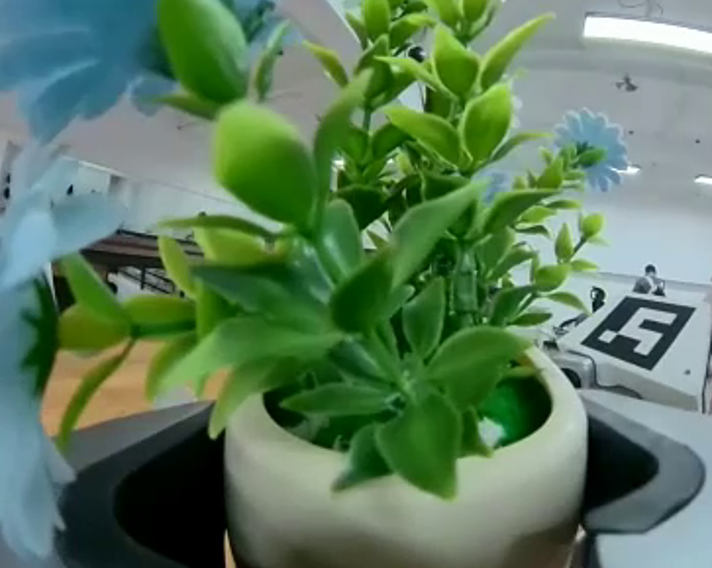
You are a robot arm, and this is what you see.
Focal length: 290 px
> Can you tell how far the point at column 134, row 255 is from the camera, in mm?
Roughly 701 millimeters.
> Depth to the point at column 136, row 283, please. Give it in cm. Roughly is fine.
Roughly 439 centimeters.
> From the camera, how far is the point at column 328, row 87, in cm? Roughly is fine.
Roughly 341 centimeters.
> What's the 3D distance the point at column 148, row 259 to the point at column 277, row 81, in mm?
Roughly 3867 millimeters.
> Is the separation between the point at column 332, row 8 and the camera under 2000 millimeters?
Yep.
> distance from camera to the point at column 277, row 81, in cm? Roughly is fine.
Roughly 348 centimeters.
